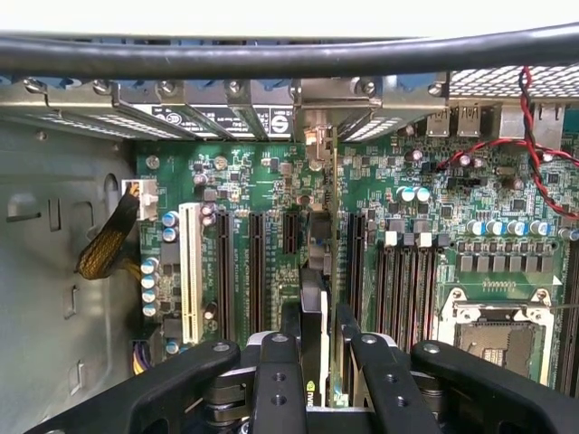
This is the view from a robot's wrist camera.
The depth of the spot at pixel [441, 126] is 20 centimetres.
Between the spot at pixel [99, 23] and the spot at pixel [21, 356], the one that lies farther from the camera is the spot at pixel [21, 356].
Between the spot at pixel [409, 390] and the spot at pixel [460, 254], the greater distance from the camera belongs to the spot at pixel [460, 254].
The estimated depth of the spot at pixel [460, 218] from the camera is 22 centimetres.
From where the picture was taken, the spot at pixel [441, 306] is about 23 centimetres away.
